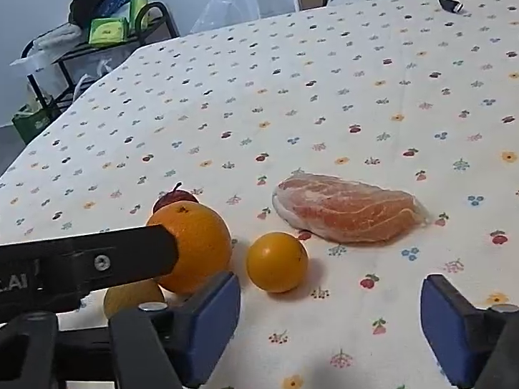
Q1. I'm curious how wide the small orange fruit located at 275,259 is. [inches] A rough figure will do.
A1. 1 inch

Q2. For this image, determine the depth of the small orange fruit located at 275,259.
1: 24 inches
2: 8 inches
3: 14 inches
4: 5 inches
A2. 2

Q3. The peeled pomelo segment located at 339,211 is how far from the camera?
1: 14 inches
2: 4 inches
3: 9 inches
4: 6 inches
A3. 3

